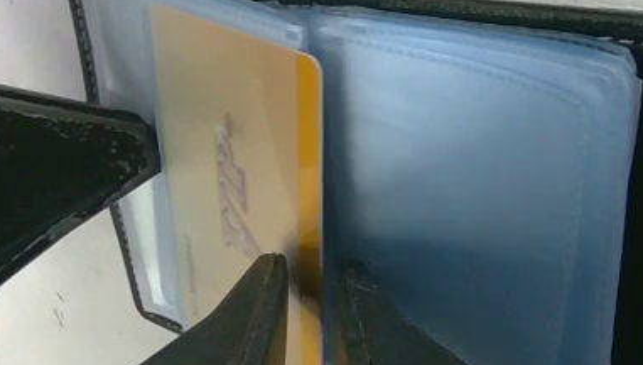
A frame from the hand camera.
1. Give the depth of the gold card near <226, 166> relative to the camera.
about 16.0cm
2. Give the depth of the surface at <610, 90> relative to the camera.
about 9.4cm
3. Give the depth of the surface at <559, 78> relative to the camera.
about 10.0cm
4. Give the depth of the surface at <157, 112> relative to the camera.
about 17.4cm
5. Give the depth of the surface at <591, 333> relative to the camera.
about 11.1cm
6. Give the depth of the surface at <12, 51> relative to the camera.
about 23.3cm
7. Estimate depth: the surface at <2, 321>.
about 36.7cm
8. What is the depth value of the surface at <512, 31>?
about 10.8cm
